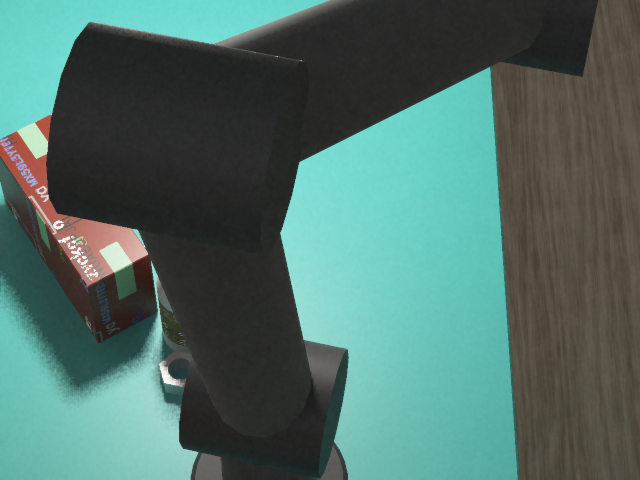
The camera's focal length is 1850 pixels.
What's the camera's distance to the box at (74, 246)?
A) 3.18 metres B) 4.58 metres C) 2.21 metres D) 1.53 metres
D

how far the spot at (57, 242) from the nut at (170, 367)
A) 0.14 metres B) 0.30 metres C) 0.64 metres
A

What's farther from the viewpoint: the spot at (613, 350) or the nut at (170, 367)?
A) the nut at (170, 367) B) the spot at (613, 350)
B

How much distance separates the camera from the spot at (291, 295)?
A) 0.58 metres B) 2.20 metres C) 1.13 metres D) 0.30 metres
C

The spot at (95, 226) from the spot at (613, 350), distance?
A) 1.29 metres B) 2.40 metres C) 0.69 metres D) 4.47 metres
A

Estimate depth: the spot at (247, 439).
A) 6.04 metres B) 2.83 metres C) 1.33 metres
C

Determine the distance from the box at (74, 246) to the spot at (349, 6).
A) 1.83 metres B) 0.59 metres C) 3.23 metres D) 1.03 metres
B

